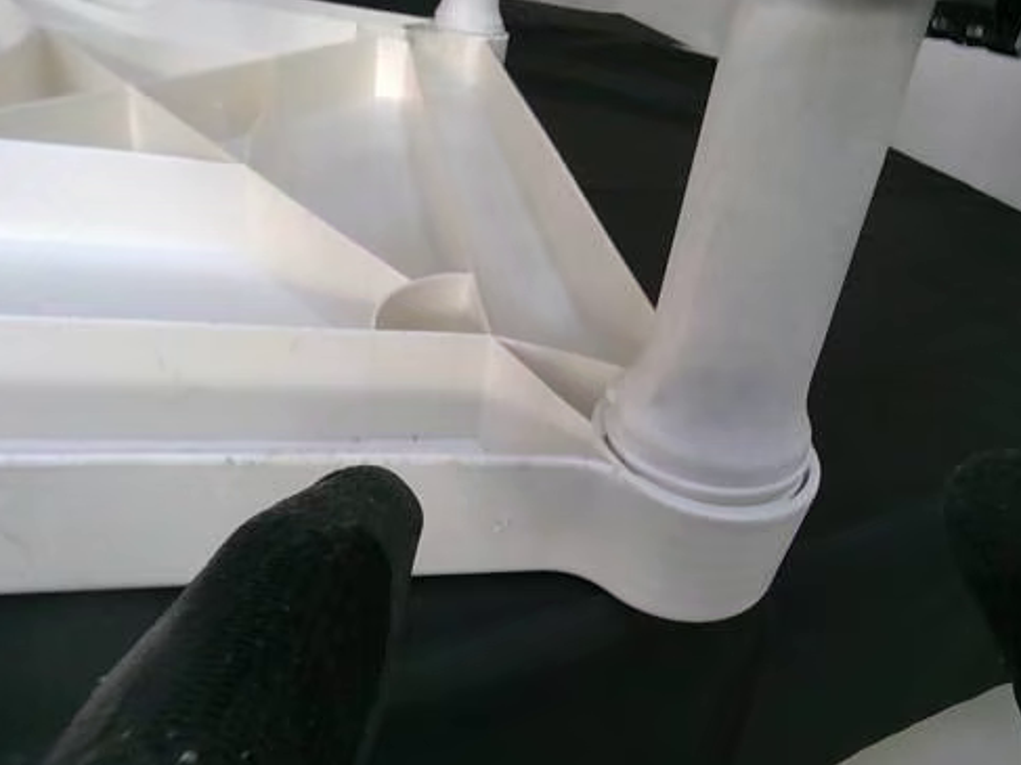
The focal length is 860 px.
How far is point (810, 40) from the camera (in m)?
0.148
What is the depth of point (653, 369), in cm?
18.8
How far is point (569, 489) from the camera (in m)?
0.197
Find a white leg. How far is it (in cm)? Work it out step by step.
Location: (705, 418)
Edge pixels: (685, 206), (852, 252)
Apparent span = √((852 − 685)² + (252 − 206)²) = 173 px
Real span ≈ 3.5 cm
Distance from the camera = focal length × real span / apparent span = 860 × 3.5 / 173 = 17.4 cm
